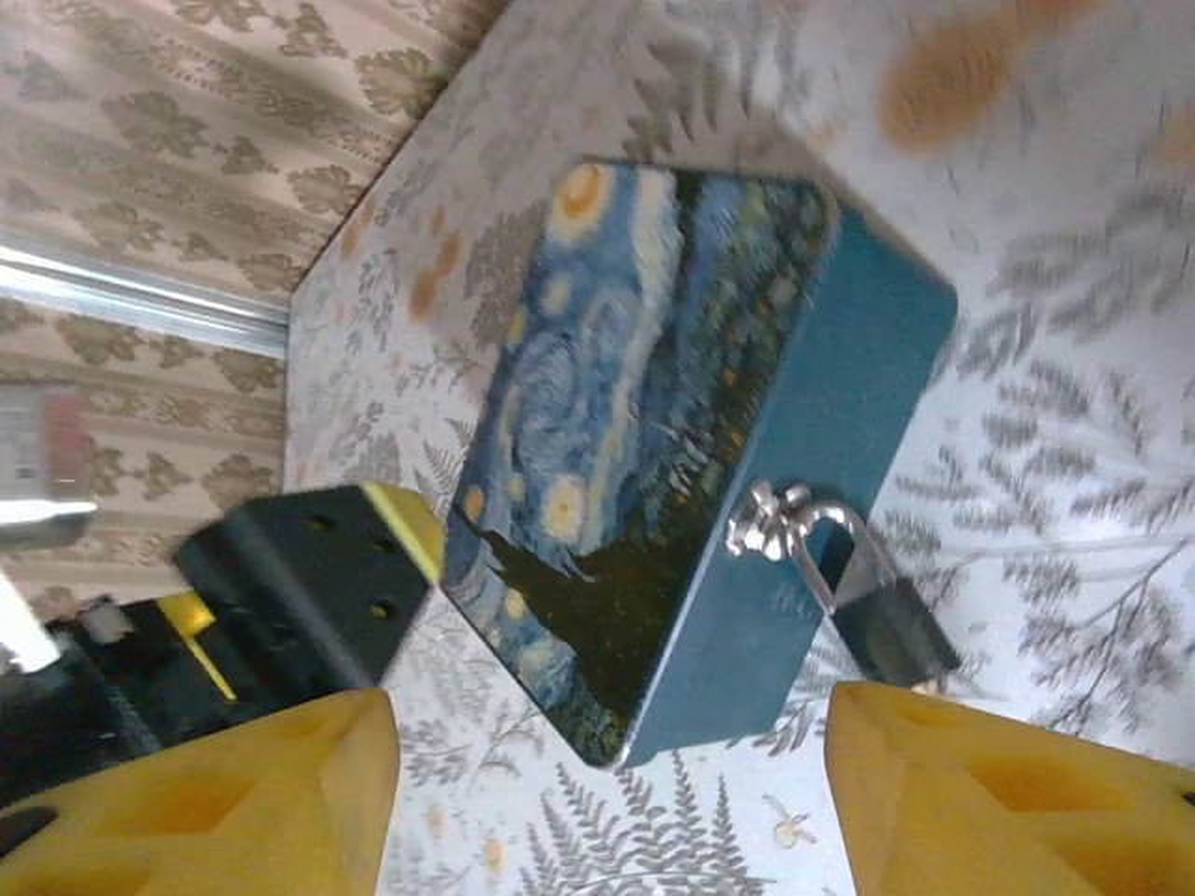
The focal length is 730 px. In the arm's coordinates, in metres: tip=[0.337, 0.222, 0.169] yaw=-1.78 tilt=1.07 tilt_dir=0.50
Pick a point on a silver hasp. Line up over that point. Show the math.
Silver hasp: at (775, 521)
Going straight down, the gripper lands at: (1061, 687)
Gap right in the picture ≈ -0.045 m
Gap up in the picture ≈ 0.045 m
Picture right, in the arm's axes = (cos(yaw), sin(yaw)) = (cos(-1.78), sin(-1.78)) = (-0.208, -0.978)
Picture up, in the arm's axes = (-sin(yaw), cos(yaw)) = (0.978, -0.208)
Move = gap right · picture right + gap up · picture up = -0.045 · (-0.208, -0.978) + 0.045 · (0.978, -0.208) = (0.053, 0.035) m
Goal = tip + move = (0.337, 0.222) + (0.053, 0.035) = (0.390, 0.257) m
Length of the move = √(0.053² + 0.035²) = 0.064 m
Lined up before the move (within 0.02 m)? 0.064 ≥ 0.02, so no
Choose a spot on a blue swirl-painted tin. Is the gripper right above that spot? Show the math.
Blue swirl-painted tin: at (645, 411)
Going straight down, the gripper lands at: (1061, 687)
Gap right in the picture ≈ -0.072 m
Gap up in the picture ≈ 0.079 m
Picture right, in the arm's axes = (cos(yaw), sin(yaw)) = (cos(-1.78), sin(-1.78)) = (-0.208, -0.978)
Picture up, in the arm's axes = (-sin(yaw), cos(yaw)) = (0.978, -0.208)
Move = gap right · picture right + gap up · picture up = -0.072 · (-0.208, -0.978) + 0.079 · (0.978, -0.208) = (0.092, 0.054) m
Goal = tip + move = (0.337, 0.222) + (0.092, 0.054) = (0.429, 0.276) m
Length of the move = √(0.092² + 0.054²) = 0.107 m
Lined up (within 0.02 m)? 0.107 ≥ 0.02, so no
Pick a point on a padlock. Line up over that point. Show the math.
Padlock: at (893, 631)
Going straight down, the gripper lands at: (1061, 687)
Gap right in the picture ≈ -0.036 m
Gap up in the picture ≈ 0.015 m
Picture right, in the arm's axes = (cos(yaw), sin(yaw)) = (cos(-1.78), sin(-1.78)) = (-0.208, -0.978)
Picture up, in the arm's axes = (-sin(yaw), cos(yaw)) = (0.978, -0.208)
Move = gap right · picture right + gap up · picture up = -0.036 · (-0.208, -0.978) + 0.015 · (0.978, -0.208) = (0.022, 0.032) m
Goal = tip + move = (0.337, 0.222) + (0.022, 0.032) = (0.359, 0.254) m
Length of the move = √(0.022² + 0.032²) = 0.039 m
Lined up before the move (within 0.02 m)? 0.039 ≥ 0.02, so no
